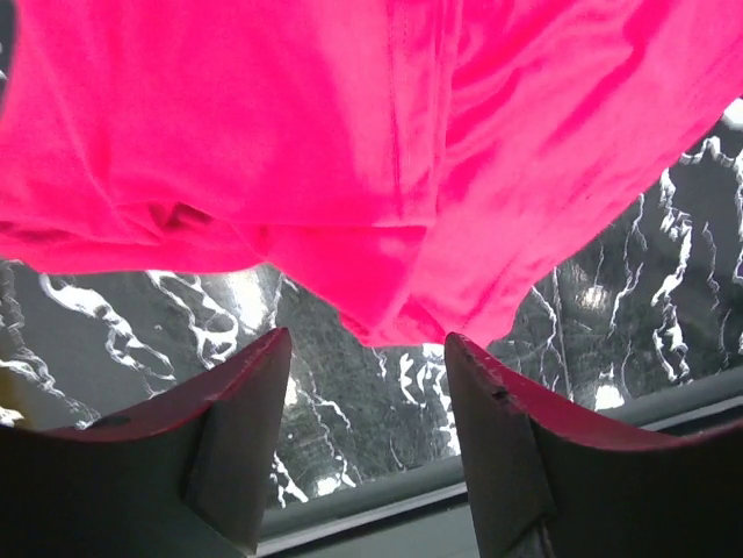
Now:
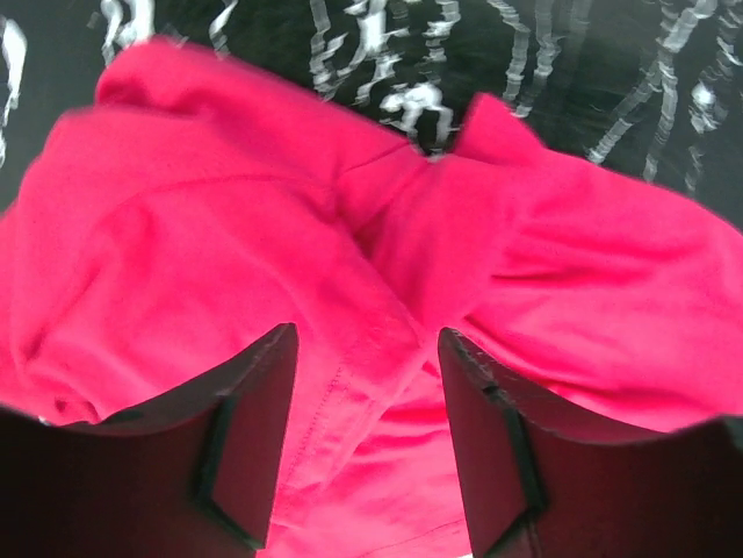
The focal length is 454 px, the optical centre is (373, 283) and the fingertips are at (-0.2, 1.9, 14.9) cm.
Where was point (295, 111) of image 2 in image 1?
out of view
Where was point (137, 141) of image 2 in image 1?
out of view
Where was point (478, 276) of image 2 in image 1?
out of view
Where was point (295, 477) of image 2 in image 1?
[404, 171]
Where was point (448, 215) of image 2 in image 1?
out of view
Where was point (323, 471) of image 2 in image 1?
[426, 155]
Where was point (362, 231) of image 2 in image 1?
out of view
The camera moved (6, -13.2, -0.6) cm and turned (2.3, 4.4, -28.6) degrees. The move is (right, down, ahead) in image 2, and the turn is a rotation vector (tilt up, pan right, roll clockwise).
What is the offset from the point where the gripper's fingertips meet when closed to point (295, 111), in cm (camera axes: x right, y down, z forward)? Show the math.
Match in image 1: out of view, so can't triangulate
Estimated depth ≈ 18.3 cm
Right of the camera = (x − centre x) × depth / focal length = (295 − 373) × 18.3 / 454 = -3.1 cm
Down from the camera = (y − centre y) × depth / focal length = (111 − 283) × 18.3 / 454 = -6.9 cm
Offset = (right, down, depth) − fingertips = (-3.1, -6.9, 18.3) − (-0.2, 1.9, 14.9) = (-2.9, -8.8, 3.4) cm
Would closing now pinch that exact spot? no
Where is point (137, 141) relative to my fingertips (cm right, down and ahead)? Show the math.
Match in image 1: out of view, so can't triangulate
Estimated depth ≈ 17.1 cm
Right of the camera = (x − centre x) × depth / focal length = (137 − 373) × 17.1 / 454 = -8.9 cm
Down from the camera = (y − centre y) × depth / focal length = (141 − 283) × 17.1 / 454 = -5.3 cm
Offset = (right, down, depth) − fingertips = (-8.9, -5.3, 17.1) − (-0.2, 1.9, 14.9) = (-8.7, -7.2, 2.2) cm
Would closing now pinch that exact spot? no
